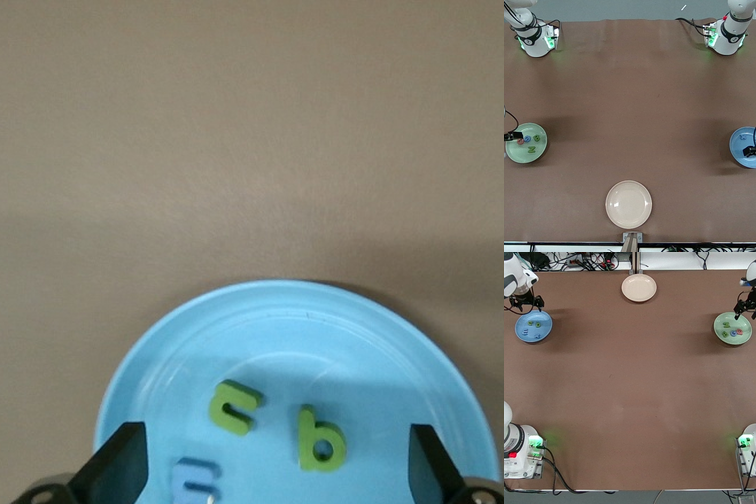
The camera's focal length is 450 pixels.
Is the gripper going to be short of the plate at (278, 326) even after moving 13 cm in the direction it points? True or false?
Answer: false
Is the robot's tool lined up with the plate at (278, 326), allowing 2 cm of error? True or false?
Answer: false
